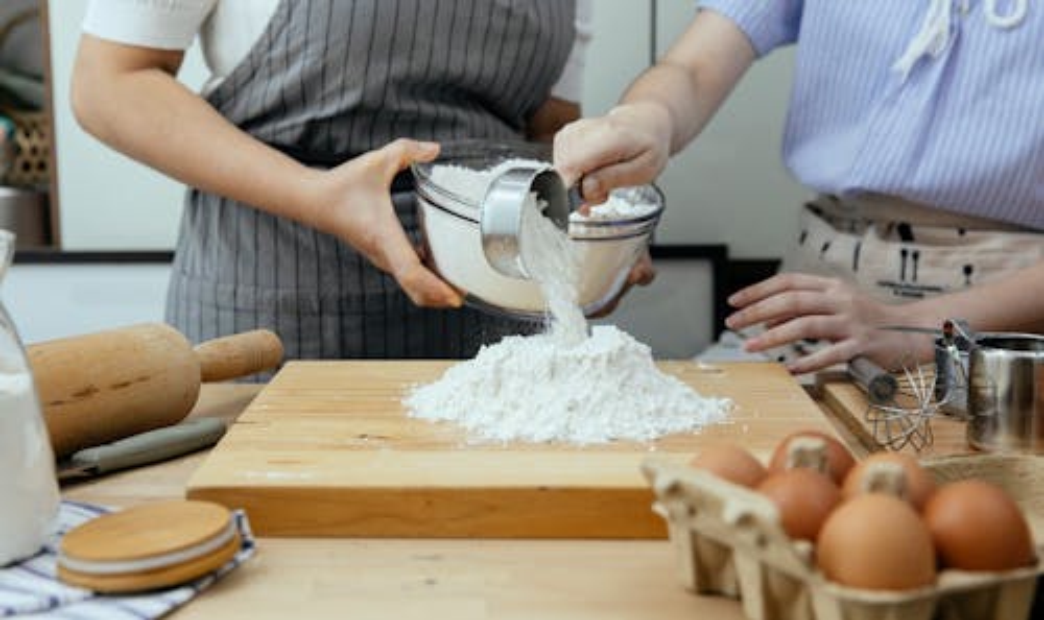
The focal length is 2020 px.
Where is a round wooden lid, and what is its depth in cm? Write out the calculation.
Position in the image: (147, 531)
Opposite edges: (61, 547), (230, 516)
Apparent span = √((230 - 61)² + (547 - 516)²) = 172 px
True span ≈ 8.9 cm
Distance from the camera = focal length × true span / apparent span = 2020 × 8.9 / 172 = 104.5 cm
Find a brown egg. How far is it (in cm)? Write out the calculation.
Position in the image: (875, 545)
Opposite edges: (819, 533), (934, 556)
Apparent span = √((934 - 819)² + (556 - 533)²) = 117 px
True span ≈ 5.3 cm
Distance from the camera = focal length × true span / apparent span = 2020 × 5.3 / 117 = 91.5 cm
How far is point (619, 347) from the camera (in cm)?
127.3
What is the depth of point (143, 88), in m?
1.468
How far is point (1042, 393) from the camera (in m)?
1.186
